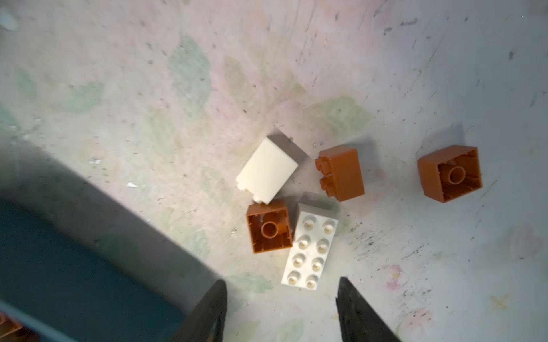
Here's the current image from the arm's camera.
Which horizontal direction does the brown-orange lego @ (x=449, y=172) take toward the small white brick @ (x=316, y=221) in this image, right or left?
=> left
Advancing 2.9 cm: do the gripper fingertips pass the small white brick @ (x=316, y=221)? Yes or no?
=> no
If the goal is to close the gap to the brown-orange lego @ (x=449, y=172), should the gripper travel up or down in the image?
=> up
